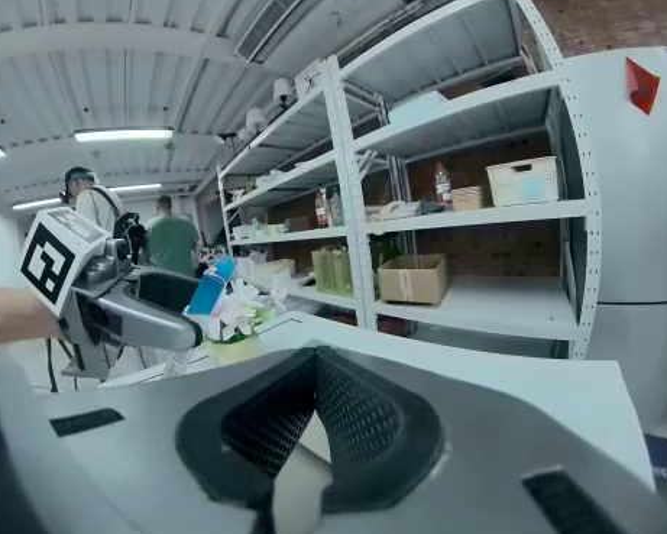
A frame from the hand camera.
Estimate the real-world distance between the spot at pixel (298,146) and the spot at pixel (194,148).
9.2 feet
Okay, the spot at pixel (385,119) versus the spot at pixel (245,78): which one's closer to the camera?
The spot at pixel (385,119)
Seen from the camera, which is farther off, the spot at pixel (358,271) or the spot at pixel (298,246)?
The spot at pixel (298,246)
